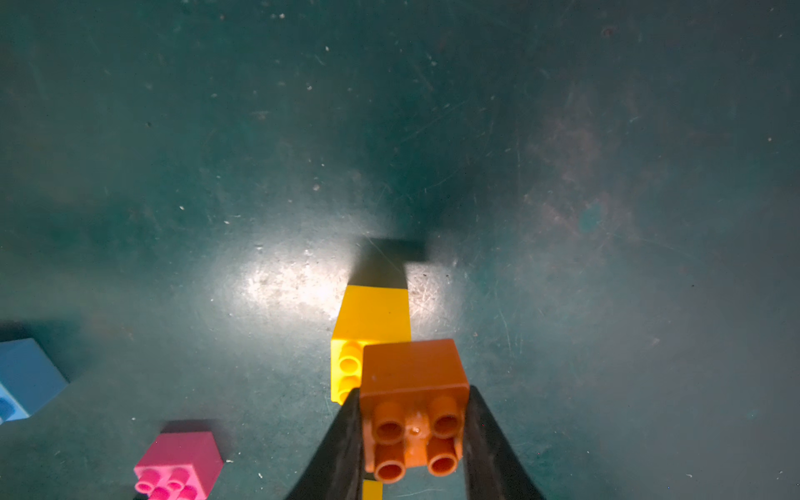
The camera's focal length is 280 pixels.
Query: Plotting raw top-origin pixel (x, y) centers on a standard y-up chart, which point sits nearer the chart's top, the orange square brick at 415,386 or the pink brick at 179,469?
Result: The pink brick.
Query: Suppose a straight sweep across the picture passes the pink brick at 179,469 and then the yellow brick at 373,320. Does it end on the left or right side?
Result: Right.
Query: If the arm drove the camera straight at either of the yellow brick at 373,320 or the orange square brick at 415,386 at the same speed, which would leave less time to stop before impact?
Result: The orange square brick.
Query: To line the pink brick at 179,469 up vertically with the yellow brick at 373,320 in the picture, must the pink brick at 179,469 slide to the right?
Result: Yes.
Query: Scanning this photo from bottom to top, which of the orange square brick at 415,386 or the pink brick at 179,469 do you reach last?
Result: The orange square brick.
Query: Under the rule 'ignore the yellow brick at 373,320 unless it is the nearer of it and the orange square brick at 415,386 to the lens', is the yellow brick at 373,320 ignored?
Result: Yes.
